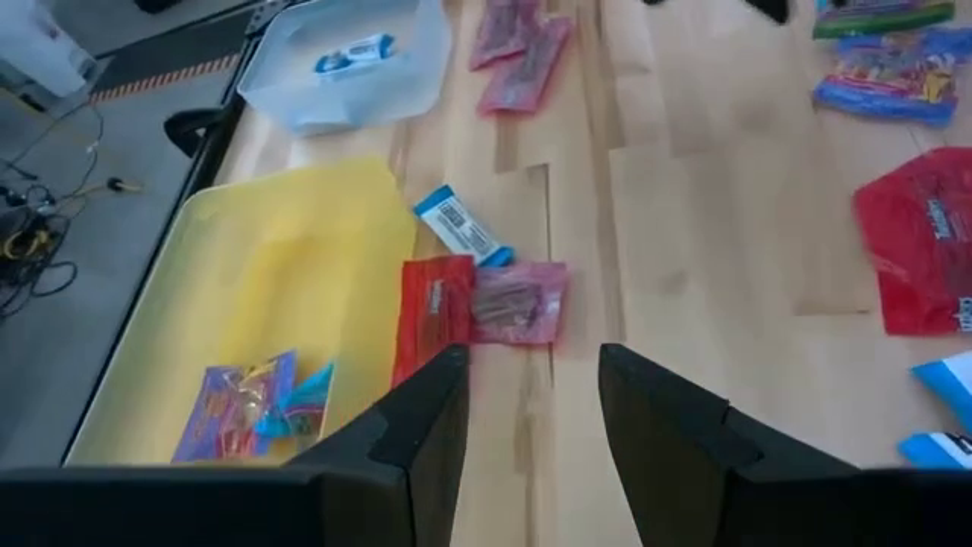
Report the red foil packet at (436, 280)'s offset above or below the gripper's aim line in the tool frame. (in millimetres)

down 58 millimetres

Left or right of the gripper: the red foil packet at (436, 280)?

left

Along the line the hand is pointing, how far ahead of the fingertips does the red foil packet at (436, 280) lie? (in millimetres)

about 212 millimetres

